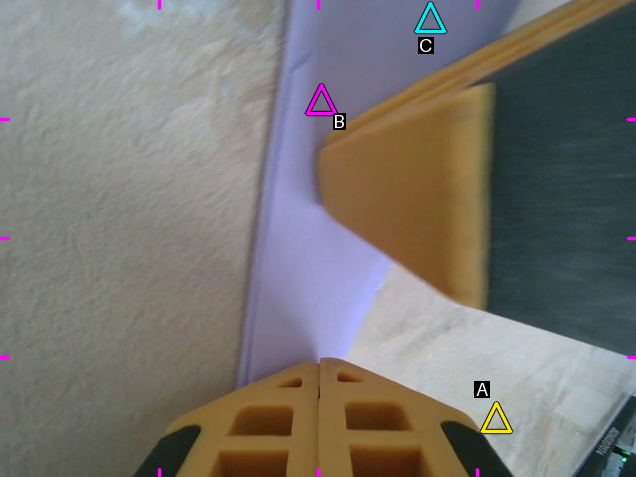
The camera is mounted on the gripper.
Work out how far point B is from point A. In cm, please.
17.9 cm.
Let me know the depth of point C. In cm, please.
9.9 cm.
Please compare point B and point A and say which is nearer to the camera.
Point B.
